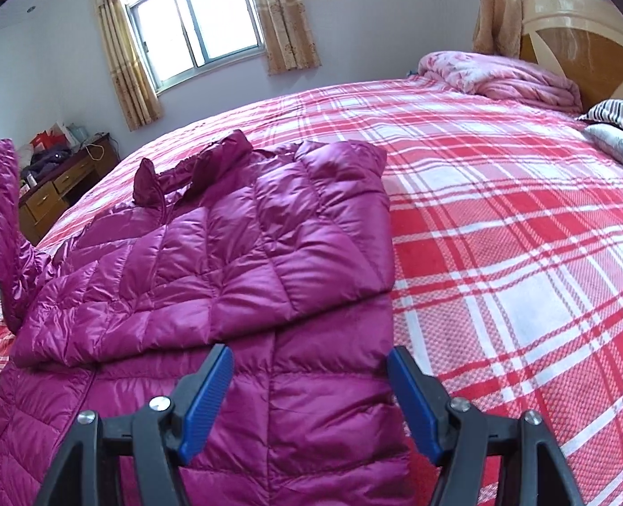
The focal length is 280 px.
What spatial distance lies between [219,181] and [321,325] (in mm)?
218

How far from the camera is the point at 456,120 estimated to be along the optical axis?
1.373 feet

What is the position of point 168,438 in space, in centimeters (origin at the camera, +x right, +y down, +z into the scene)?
(-4.0, 5.0, 5.5)

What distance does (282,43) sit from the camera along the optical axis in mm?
1496

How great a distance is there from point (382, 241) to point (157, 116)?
2385 mm

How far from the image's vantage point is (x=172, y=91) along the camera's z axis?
1.77 meters

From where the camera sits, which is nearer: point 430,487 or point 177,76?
point 430,487

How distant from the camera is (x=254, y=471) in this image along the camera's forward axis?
0.08 meters

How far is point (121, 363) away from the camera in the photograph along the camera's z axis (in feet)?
0.46

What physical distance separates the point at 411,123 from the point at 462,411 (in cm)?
47.2

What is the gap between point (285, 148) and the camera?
1.034ft

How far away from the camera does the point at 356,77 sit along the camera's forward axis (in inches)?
69.03

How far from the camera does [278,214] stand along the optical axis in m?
0.20

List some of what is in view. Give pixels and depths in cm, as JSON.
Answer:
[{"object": "red-and-white plaid bedspread", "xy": [517, 251], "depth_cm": 16.1}]

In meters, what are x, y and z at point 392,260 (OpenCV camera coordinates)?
(0.046, 0.004, 0.153)

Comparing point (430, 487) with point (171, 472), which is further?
point (430, 487)

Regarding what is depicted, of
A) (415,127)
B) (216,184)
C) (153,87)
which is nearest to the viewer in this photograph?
(216,184)

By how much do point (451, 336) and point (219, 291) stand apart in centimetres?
14.4
